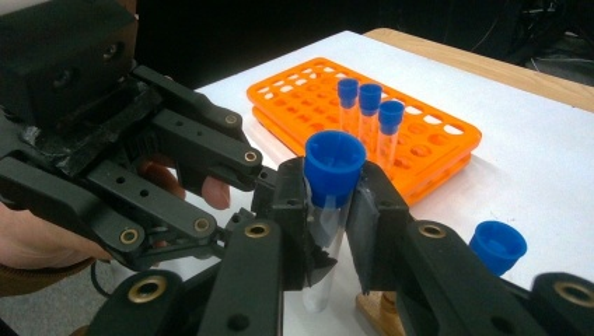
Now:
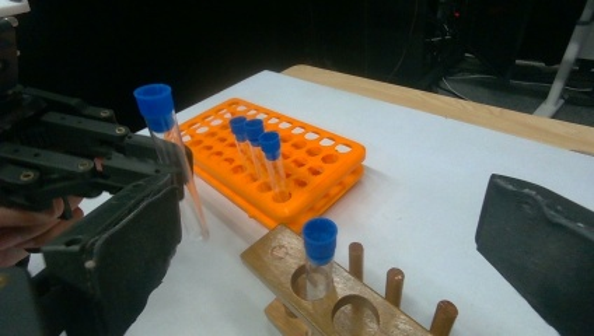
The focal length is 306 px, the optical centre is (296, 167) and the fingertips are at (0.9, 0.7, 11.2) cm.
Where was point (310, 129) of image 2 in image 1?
[412, 102]
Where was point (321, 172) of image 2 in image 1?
[427, 154]
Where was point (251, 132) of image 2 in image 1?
[367, 98]
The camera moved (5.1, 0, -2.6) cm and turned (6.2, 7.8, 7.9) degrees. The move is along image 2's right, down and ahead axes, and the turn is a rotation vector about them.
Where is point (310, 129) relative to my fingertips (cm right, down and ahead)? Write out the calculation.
Same point in image 1: (412, 102)
Lens distortion: small
Corrected for the turn = (412, 102) rotated by (-6.2, -7.8, -7.9) degrees = (358, 126)
Shift in x = 358 - 310 = 48 px
Pixels from centre = 358 - 296 = 62 px
Depth = (focal length * move right - pixels from centre * move ahead) / shift = (306 * 5.1 - 62 * (-2.6)) / 48 = (1560.6 - (-161.2)) / 48 = 1721.8 / 48 = 35.9 cm
Right of the camera = (x - centre x) * depth / focal length = (310 - 296) * 35.9 / 306 = 1.6 cm
Down from the camera = (y - centre y) * depth / focal length = (129 - 167) * 35.9 / 306 = -4.5 cm
Offset = (right, down, depth) - fingertips = (1.6, -4.5, 35.9) - (0.9, 0.7, 11.2) = (0.7, -5.2, 24.7) cm
Between the fingers? no
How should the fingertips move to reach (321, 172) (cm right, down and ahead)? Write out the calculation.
Same point in image 1: (427, 154)
Lens distortion: small
Corrected for the turn = (427, 154) rotated by (-6.2, -7.8, -7.9) degrees = (379, 173)
Shift in x = 379 - 321 = 58 px
Pixels from centre = 379 - 296 = 83 px
Depth = (focal length * move right - pixels from centre * move ahead) / shift = (306 * 5.1 - 83 * (-2.6)) / 58 = (1560.6 - (-215.8)) / 58 = 1776.4 / 58 = 30.6 cm
Right of the camera = (x - centre x) * depth / focal length = (321 - 296) * 30.6 / 306 = 2.5 cm
Down from the camera = (y - centre y) * depth / focal length = (172 - 167) * 30.6 / 306 = 0.5 cm
Offset = (right, down, depth) - fingertips = (2.5, 0.5, 30.6) - (0.9, 0.7, 11.2) = (1.6, -0.2, 19.4) cm
Between the fingers? no
